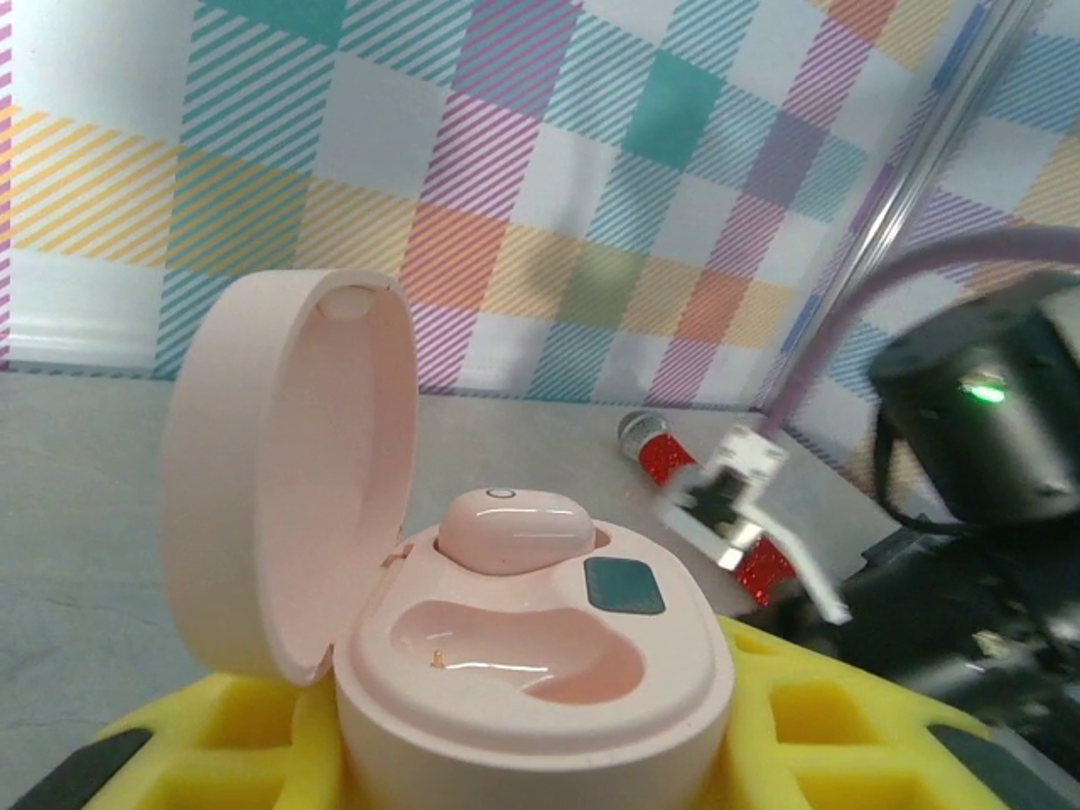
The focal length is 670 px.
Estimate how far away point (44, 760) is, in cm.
25.2
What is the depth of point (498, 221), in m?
0.583
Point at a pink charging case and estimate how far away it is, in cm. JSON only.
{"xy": [328, 586], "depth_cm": 7.5}
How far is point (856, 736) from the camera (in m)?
0.063
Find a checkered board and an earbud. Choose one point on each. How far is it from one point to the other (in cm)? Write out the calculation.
Checkered board: pixel (610, 193), depth ≈ 62.5 cm
Earbud: pixel (500, 532), depth ≈ 8.1 cm
Gap across the image ≈ 23.1 cm
Depth gap = 62.5 - 8.1 = 54.4 cm
Straight-line distance = √(gap across the image² + depth gap²) = √(23.1² + 54.4²) = 59.1 cm
